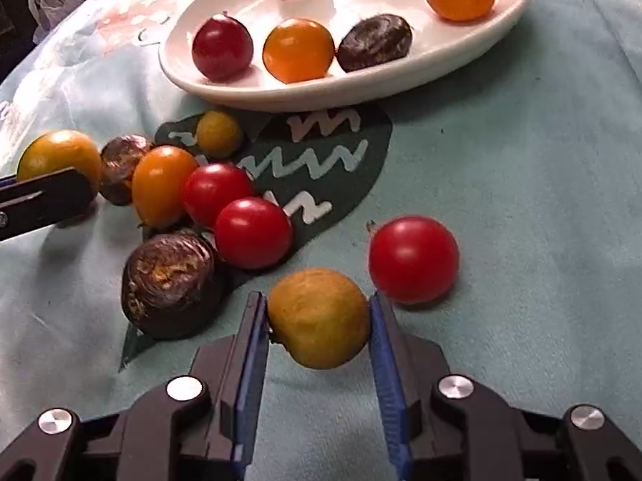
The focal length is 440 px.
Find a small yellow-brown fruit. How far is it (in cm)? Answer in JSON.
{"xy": [318, 318], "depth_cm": 10.7}
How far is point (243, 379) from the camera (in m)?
0.085
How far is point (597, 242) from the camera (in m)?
0.140
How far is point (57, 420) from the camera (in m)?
0.063
